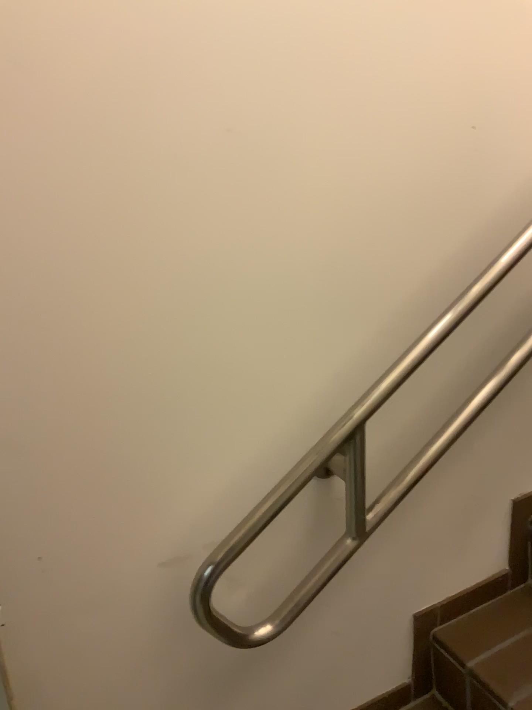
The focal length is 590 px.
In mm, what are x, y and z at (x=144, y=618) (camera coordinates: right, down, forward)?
(-191, 430, 940)

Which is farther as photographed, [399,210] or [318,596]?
[318,596]

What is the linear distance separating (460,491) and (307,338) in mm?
528

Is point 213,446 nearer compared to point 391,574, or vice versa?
point 213,446

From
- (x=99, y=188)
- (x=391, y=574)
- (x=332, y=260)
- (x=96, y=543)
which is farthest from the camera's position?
(x=391, y=574)

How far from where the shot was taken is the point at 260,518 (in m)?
0.89

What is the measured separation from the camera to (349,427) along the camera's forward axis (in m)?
0.93

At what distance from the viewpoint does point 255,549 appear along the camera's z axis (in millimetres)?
1006

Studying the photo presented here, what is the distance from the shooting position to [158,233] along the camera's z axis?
797 mm

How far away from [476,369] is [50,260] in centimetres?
81

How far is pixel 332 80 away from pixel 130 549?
76 centimetres

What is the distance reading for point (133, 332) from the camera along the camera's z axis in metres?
0.82

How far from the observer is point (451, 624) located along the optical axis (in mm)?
1274

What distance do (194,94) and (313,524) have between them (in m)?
0.73

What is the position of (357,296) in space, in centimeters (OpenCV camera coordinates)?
(15, -8, 98)

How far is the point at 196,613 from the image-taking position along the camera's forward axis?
36.5 inches

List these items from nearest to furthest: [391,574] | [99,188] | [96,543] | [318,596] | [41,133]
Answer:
[41,133] < [99,188] < [96,543] < [318,596] < [391,574]

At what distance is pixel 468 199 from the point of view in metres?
1.04

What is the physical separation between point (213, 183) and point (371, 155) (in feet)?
0.88

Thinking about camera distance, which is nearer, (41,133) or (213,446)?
(41,133)

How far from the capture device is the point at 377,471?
1.10 m

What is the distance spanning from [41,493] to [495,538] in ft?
3.24

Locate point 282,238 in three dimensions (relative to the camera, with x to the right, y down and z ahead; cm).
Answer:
(3, -16, 89)
